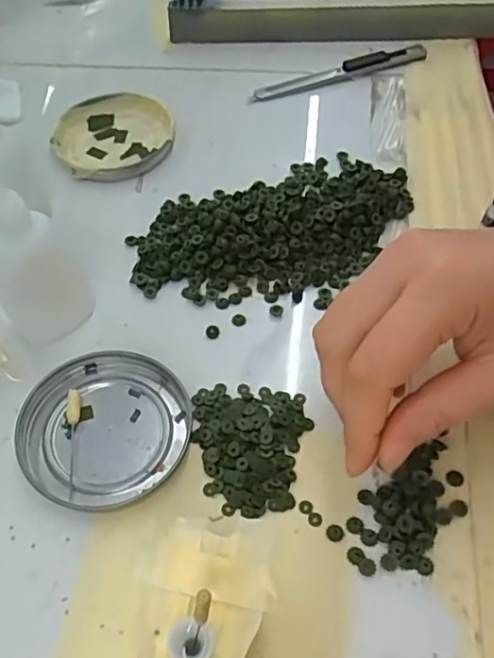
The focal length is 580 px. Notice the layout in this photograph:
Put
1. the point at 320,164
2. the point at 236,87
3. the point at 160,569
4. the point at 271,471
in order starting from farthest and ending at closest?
the point at 236,87
the point at 320,164
the point at 271,471
the point at 160,569

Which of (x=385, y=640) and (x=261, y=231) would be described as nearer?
(x=385, y=640)

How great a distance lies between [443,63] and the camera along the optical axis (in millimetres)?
445

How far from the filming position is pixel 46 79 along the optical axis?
1.436 ft

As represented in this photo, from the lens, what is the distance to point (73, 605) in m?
0.223

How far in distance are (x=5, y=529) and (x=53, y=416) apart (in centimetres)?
5.5

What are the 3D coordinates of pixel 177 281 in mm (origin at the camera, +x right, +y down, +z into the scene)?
(-39, -25, 322)

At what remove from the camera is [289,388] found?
285mm

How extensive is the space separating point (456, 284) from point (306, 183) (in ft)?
0.615

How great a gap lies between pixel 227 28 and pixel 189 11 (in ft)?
0.100

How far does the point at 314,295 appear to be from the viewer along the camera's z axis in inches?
12.46

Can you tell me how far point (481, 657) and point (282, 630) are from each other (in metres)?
0.074

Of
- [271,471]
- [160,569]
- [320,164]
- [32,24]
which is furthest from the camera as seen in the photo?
[32,24]

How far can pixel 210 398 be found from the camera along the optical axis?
278mm

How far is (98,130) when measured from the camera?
1.324 ft

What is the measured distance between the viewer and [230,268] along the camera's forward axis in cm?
32.1

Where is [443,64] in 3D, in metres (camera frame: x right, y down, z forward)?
(0.140, -0.189, 0.446)

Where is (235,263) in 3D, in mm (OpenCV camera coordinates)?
(-7, -35, 321)

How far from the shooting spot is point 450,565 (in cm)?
23.4

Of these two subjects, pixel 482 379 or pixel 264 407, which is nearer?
pixel 482 379

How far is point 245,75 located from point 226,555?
35.6 cm

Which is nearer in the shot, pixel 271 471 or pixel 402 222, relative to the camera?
pixel 271 471

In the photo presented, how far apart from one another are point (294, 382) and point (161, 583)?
0.121 meters
